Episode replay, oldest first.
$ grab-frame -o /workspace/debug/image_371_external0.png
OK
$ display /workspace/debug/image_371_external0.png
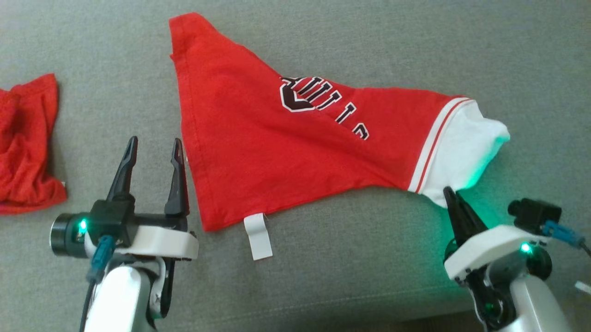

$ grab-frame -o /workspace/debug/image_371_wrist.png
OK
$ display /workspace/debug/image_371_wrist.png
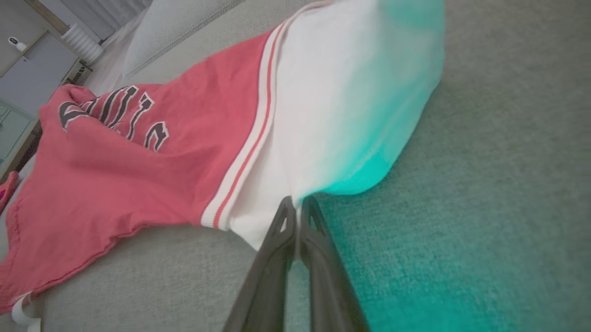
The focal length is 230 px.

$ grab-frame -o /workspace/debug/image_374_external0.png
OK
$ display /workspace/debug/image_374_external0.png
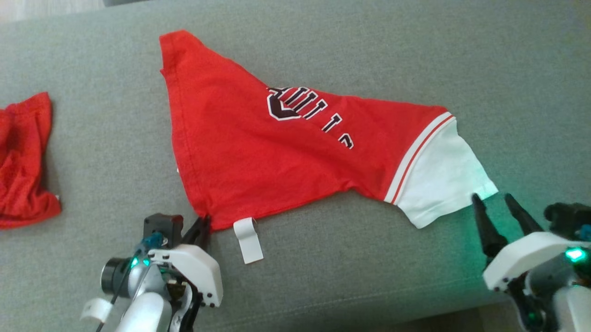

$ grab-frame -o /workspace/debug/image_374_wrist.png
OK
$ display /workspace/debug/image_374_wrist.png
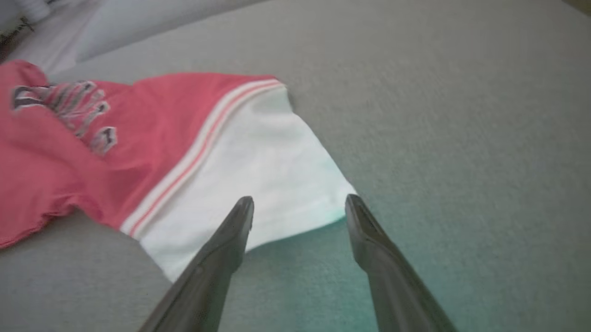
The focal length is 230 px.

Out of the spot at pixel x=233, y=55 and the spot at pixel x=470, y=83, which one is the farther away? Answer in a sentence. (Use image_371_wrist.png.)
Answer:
Checking the spot at pixel x=233, y=55 against the spot at pixel x=470, y=83, the farther from the camera turns out to be the spot at pixel x=233, y=55.
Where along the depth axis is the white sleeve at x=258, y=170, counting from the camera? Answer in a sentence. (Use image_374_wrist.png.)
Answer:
The depth at the white sleeve at x=258, y=170 is 163 millimeters.
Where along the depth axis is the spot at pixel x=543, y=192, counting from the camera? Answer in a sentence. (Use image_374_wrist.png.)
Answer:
The camera sees the spot at pixel x=543, y=192 at a depth of 129 millimeters.
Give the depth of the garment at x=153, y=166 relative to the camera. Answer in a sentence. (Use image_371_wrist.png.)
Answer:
The distance between the camera and the garment at x=153, y=166 comes out to 152 millimeters.
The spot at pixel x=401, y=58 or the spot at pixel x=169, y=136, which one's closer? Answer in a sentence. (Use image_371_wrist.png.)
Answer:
Looking at the spot at pixel x=169, y=136 and the spot at pixel x=401, y=58, the camera sits closer to the spot at pixel x=401, y=58.
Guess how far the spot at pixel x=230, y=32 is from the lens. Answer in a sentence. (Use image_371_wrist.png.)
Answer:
The depth of the spot at pixel x=230, y=32 is 238 millimeters.
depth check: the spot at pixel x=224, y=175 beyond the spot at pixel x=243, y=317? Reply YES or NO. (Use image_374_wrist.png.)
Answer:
YES
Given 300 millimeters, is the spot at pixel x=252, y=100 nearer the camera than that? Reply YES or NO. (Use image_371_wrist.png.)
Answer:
YES
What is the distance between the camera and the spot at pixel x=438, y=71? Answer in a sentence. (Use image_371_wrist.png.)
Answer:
From the look of it, the spot at pixel x=438, y=71 is 105 millimeters from the camera.
